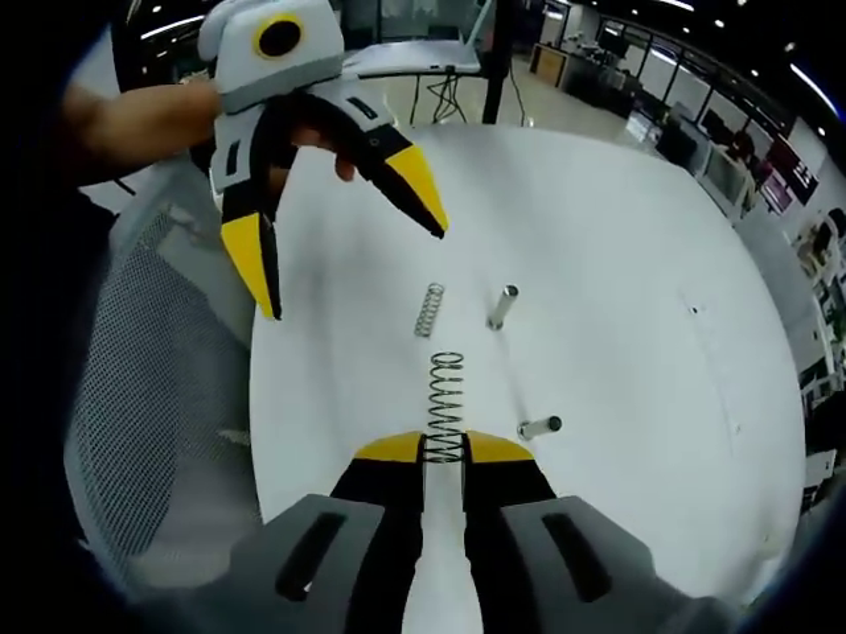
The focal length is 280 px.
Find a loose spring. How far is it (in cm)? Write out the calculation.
Pixel: (430, 311)
Opposite edges: (421, 336), (438, 283)
Size in the image = √((438 - 421)² + (336 - 283)²) = 56 px
True size ≈ 5.5 cm
Depth = focal length · true size / size in the image = 280 · 5.5 / 56 = 27.5 cm
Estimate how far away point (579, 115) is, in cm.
279.7
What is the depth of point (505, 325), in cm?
26.5
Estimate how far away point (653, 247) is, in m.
0.348
